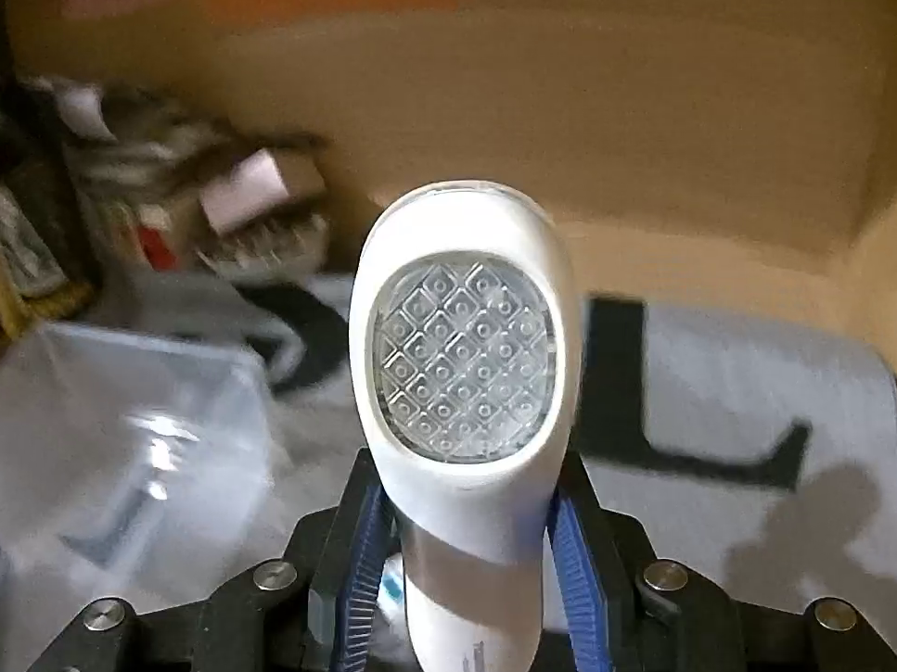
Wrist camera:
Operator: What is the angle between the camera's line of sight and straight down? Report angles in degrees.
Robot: around 51 deg
